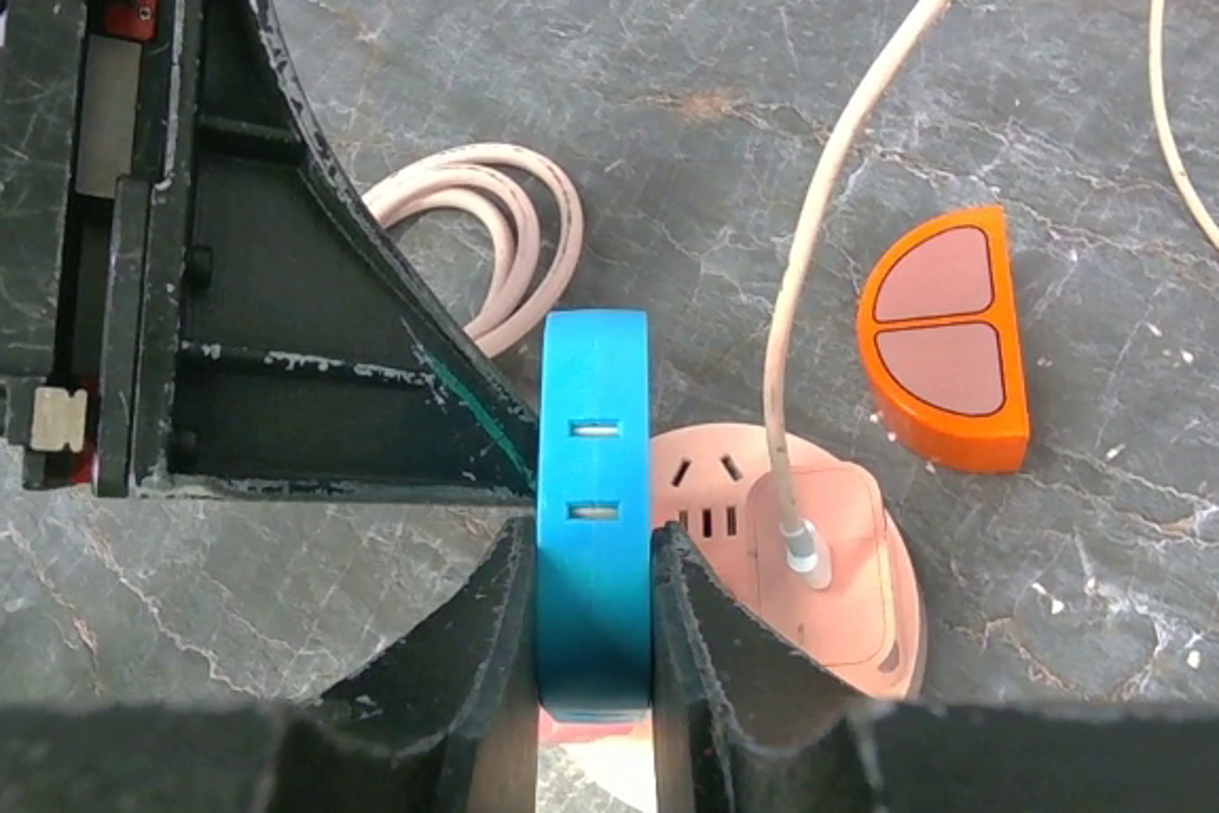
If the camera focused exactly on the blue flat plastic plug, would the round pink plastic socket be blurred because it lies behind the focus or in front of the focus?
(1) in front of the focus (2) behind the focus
2
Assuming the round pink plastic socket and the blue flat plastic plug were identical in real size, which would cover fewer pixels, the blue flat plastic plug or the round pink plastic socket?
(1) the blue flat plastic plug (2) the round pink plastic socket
2
